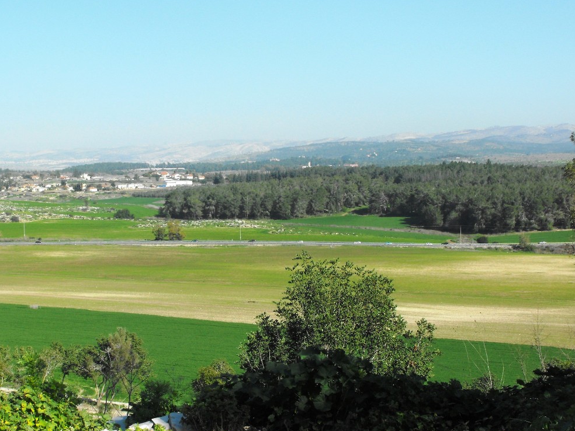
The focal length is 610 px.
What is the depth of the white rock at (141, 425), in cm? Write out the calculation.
Opposite edges: (128, 428), (154, 424)
True span ≈ 26.5 cm
Apparent span = sqrt((154 - 128)^2 + (428 - 424)^2) = 26 px
Depth = focal length * true span / apparent span = 610 * 26.5 / 26 = 621.7 cm
